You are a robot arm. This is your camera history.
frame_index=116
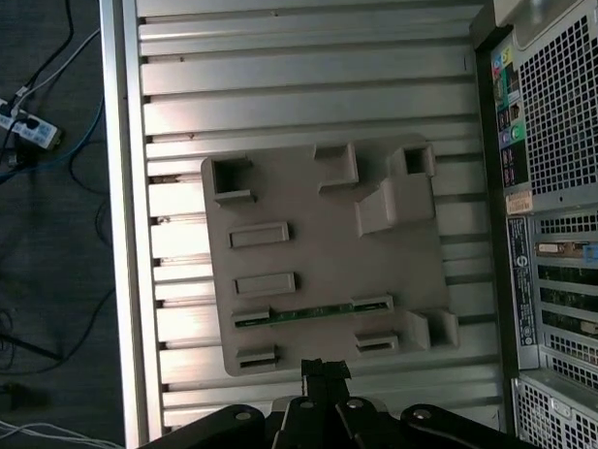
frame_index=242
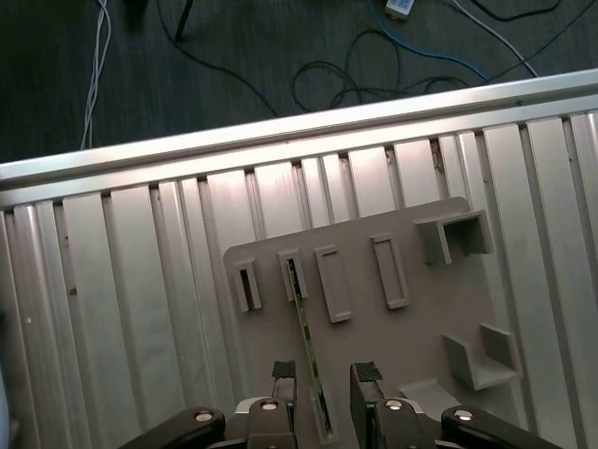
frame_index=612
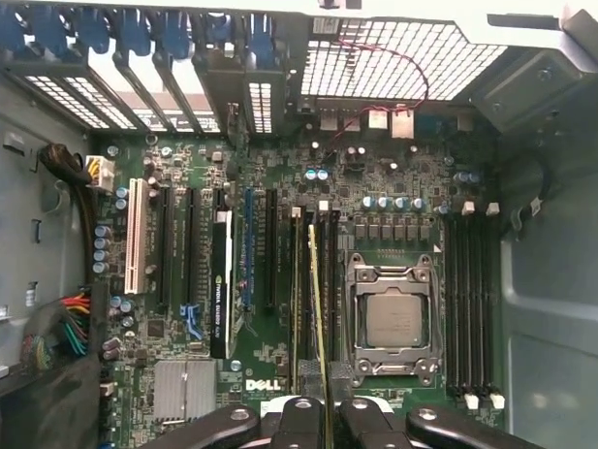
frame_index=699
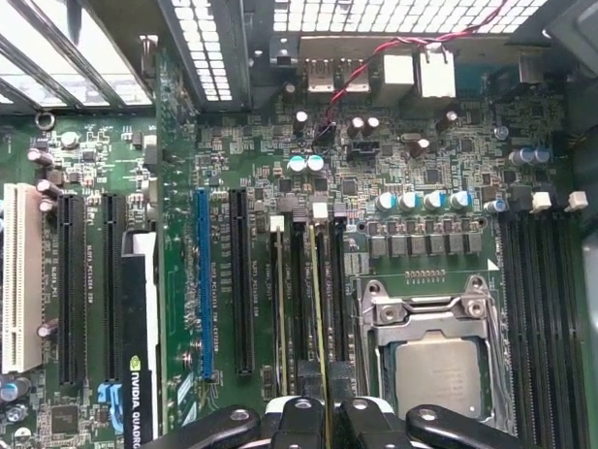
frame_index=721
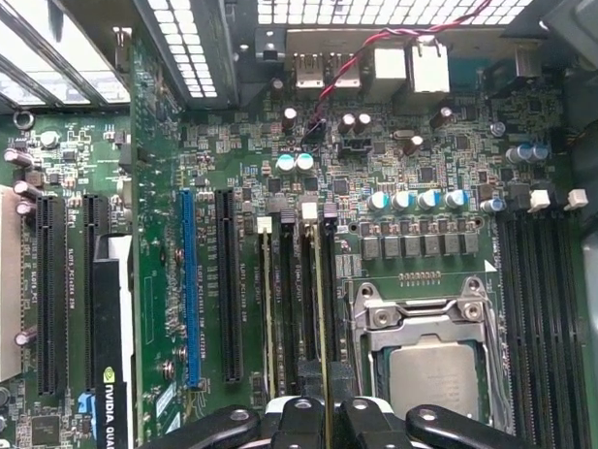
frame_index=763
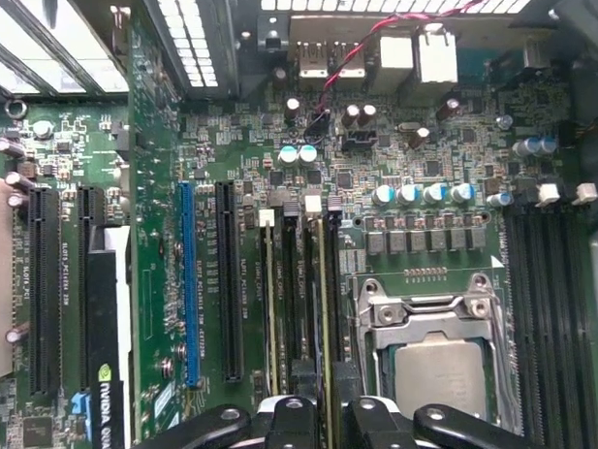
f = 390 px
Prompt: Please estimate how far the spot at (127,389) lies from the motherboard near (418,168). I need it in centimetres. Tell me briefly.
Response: Somewhere around 15.9 centimeters.

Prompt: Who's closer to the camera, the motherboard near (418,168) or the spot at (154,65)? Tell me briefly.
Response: Should be the spot at (154,65).

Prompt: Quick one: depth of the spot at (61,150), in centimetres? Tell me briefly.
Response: 17.9 centimeters, roughly.

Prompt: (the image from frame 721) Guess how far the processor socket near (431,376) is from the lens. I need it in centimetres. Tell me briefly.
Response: Approximately 18.3 centimeters.

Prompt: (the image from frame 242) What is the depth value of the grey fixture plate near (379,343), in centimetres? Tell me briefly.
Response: Roughly 30.9 centimeters.

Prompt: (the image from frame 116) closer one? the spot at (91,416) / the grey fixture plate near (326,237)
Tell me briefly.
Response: The grey fixture plate near (326,237), it seems.

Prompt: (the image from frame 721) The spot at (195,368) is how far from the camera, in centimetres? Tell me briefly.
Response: 17.5 centimeters from the camera.

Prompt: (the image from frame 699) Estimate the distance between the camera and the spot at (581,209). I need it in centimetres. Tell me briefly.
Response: Roughly 21.2 centimeters.

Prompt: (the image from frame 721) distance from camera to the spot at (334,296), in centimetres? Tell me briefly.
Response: Maybe 18.9 centimeters.

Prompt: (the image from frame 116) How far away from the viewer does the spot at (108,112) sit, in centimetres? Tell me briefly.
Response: 37.4 centimeters from the camera.

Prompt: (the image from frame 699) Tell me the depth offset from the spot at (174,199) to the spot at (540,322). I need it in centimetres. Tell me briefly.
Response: Looks like 6.5 centimeters.

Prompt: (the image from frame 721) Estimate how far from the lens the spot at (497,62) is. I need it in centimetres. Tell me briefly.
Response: About 19.6 centimeters from the camera.

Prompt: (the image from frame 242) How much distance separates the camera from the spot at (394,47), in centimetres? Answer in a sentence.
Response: The camera is 120.3 centimeters from the spot at (394,47).

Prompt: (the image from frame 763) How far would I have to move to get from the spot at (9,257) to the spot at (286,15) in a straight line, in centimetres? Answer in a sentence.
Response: I get 15.9 centimeters.

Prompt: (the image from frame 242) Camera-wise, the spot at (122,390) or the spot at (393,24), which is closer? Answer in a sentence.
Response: The closer one is the spot at (122,390).

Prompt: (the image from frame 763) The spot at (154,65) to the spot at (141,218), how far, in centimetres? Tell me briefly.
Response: Roughly 5.7 centimeters.

